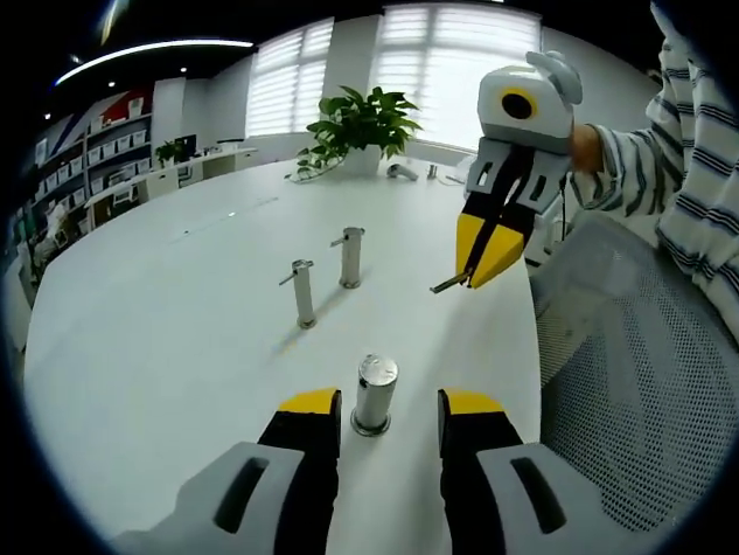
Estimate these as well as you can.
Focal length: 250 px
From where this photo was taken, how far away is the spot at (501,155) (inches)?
6.4 inches.
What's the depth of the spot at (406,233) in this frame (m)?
0.432 meters.
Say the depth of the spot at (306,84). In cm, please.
252.9 centimeters.
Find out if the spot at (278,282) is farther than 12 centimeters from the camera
Yes.
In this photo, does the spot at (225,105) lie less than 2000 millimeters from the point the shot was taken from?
No.
